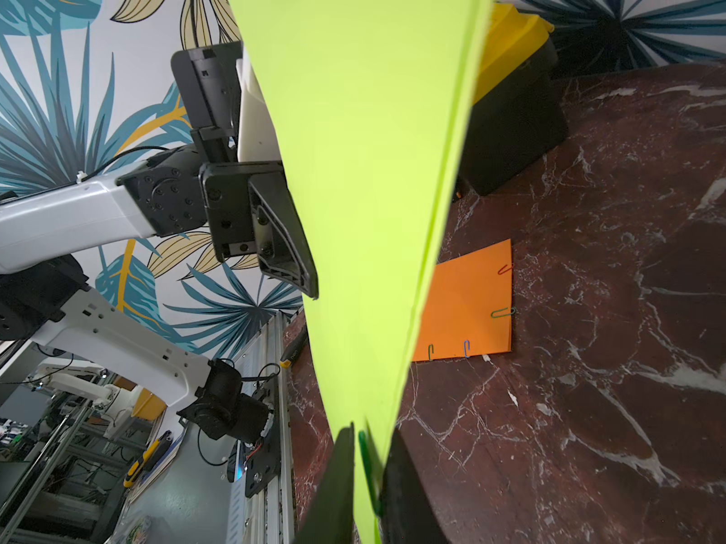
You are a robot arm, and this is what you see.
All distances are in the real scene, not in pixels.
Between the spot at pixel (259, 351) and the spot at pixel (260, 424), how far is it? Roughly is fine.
approximately 256 mm

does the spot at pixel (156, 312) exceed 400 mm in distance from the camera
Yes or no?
yes

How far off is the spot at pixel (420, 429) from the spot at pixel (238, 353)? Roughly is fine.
approximately 646 mm

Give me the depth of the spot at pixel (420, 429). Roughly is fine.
approximately 342 mm

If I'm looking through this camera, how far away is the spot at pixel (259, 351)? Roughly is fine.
approximately 752 mm

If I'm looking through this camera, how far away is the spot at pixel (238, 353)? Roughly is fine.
approximately 843 mm

